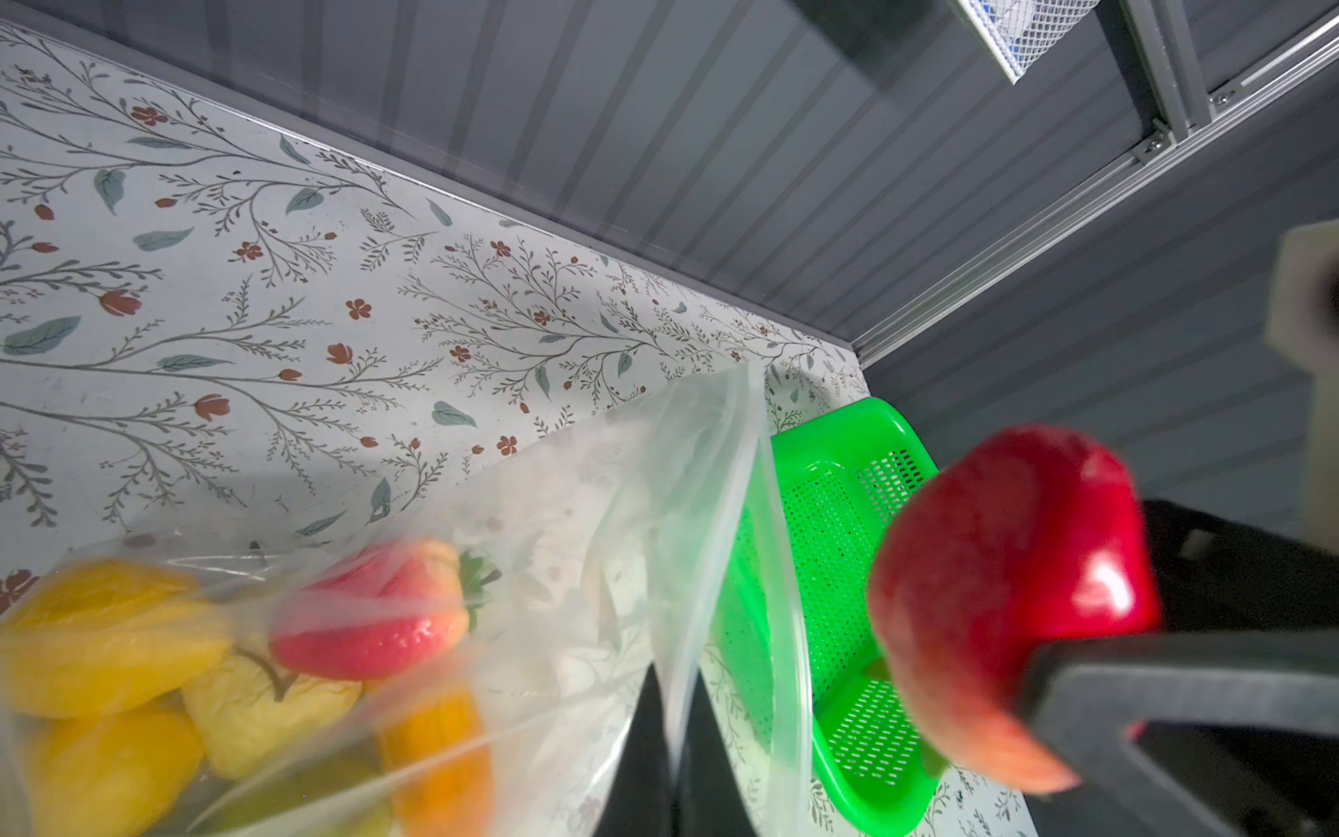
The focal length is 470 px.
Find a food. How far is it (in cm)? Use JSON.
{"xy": [1011, 562], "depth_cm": 8.9}
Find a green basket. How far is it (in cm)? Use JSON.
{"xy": [853, 460], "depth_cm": 61.0}
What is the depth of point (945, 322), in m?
0.769
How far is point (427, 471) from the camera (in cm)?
32.8
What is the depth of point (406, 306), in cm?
37.2
